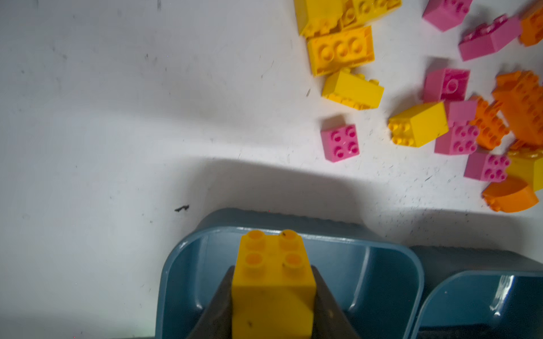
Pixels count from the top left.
What is the depth value of the square yellow plastic brick @ (273, 289)?
Answer:
Estimated at 7.1 cm.
Quick one: depth of pixel (404, 238)?
Answer:
26.0 cm from the camera.
which is nearer, pixel (86, 190) or pixel (332, 277)
Answer:
Pixel (86, 190) is nearer the lens.
Could you estimate how far the shallow teal plastic tub @ (353, 256) is from the camera?
Answer:
Around 25.1 cm.
What's the z-distance of pixel (281, 33) from the camera?
Answer:
About 18.9 cm.
Find the distance between the shallow teal plastic tub @ (353, 256) and pixel (270, 262).
Answer:
About 21.2 cm, straight-line.
Work out which of pixel (270, 262) and pixel (255, 183) is closer to the camera.
Answer:
Pixel (270, 262) is in front.
Depth of pixel (487, 172) from the viewer?
Answer:
Estimated at 23.3 cm.
